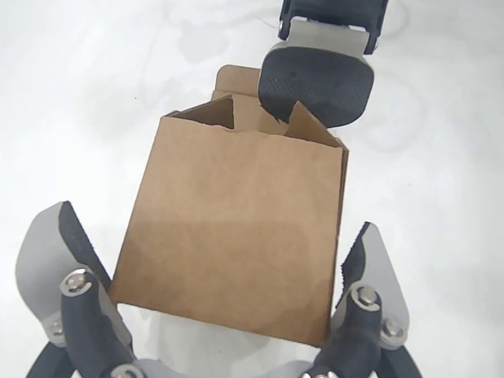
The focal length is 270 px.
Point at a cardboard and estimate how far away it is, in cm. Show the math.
Position in the image: (231, 239)
Edges: (143, 176), (339, 220)
Apparent span = sqrt((339 - 143)**2 + (220 - 176)**2) = 201 px
True span ~ 8.5 cm
Distance from the camera = focal length * true span / apparent span = 270 * 8.5 / 201 = 11.4 cm
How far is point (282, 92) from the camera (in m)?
0.141
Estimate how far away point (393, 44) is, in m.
0.229
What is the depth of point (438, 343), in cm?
15.9
